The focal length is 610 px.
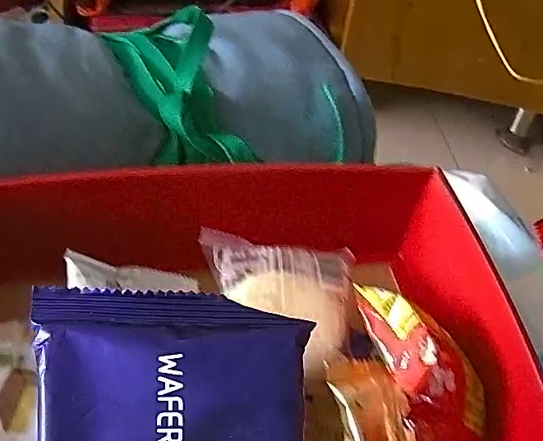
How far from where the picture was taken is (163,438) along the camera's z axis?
0.14 metres

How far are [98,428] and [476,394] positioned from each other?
7.80 inches

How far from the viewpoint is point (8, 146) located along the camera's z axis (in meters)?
0.32

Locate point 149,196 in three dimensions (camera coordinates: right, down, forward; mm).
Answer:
(-63, -13, 319)

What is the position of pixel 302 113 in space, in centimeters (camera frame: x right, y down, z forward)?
(2.3, -7.4, 42.3)

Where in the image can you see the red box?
[517,345]

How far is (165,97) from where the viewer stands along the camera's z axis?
378mm

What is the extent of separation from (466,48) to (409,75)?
9.6cm

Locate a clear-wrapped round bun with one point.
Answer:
[287, 296]

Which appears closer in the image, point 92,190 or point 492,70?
point 92,190

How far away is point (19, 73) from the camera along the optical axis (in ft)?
1.17

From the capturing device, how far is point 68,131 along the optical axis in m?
0.35

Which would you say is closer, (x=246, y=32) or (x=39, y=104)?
(x=39, y=104)

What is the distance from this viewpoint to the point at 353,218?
0.36m

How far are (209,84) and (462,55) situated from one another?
1.857ft

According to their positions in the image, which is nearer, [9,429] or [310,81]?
[9,429]

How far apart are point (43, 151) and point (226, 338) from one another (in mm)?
227

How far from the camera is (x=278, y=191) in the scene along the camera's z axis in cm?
33.5

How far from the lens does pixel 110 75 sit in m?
0.39
